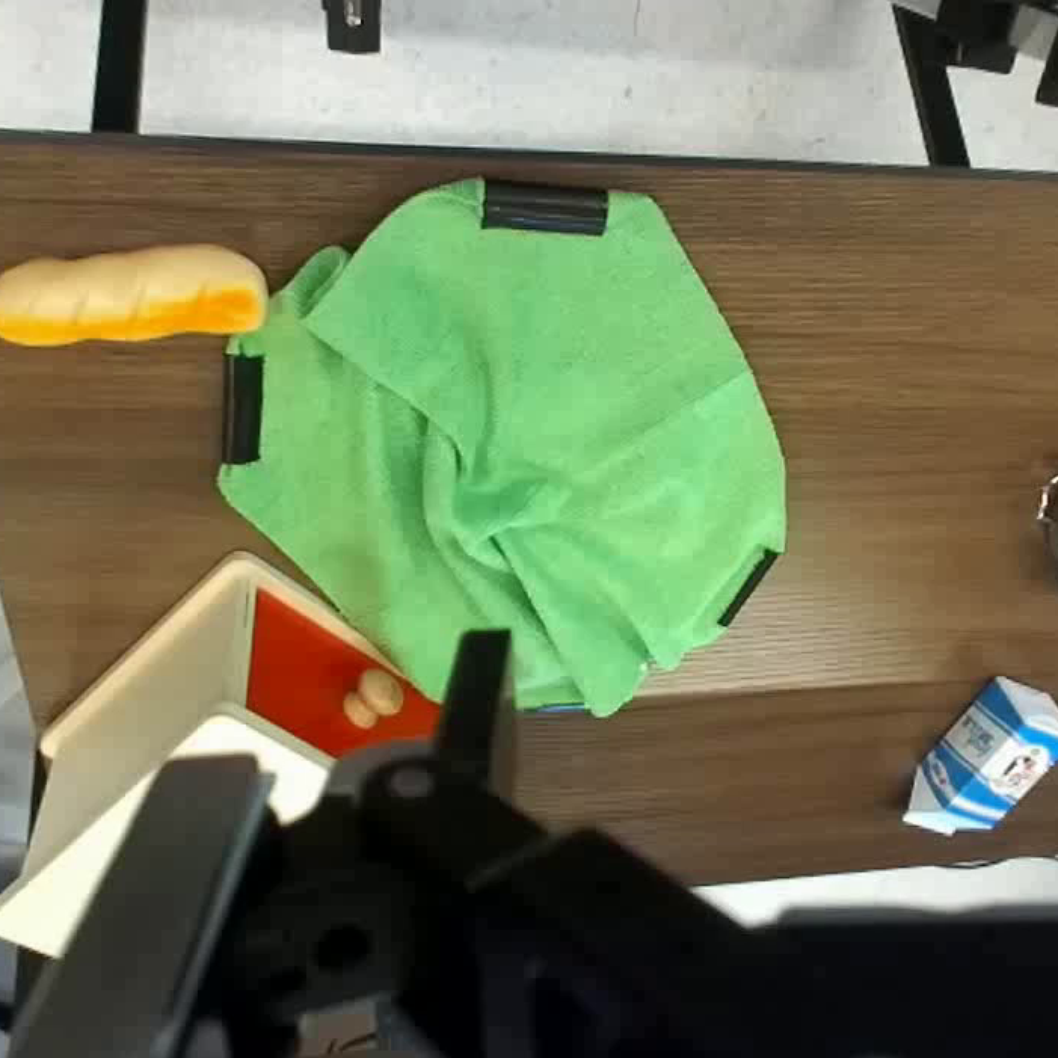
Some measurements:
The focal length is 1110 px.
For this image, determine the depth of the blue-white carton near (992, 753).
25.5 in
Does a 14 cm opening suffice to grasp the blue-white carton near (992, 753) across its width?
yes
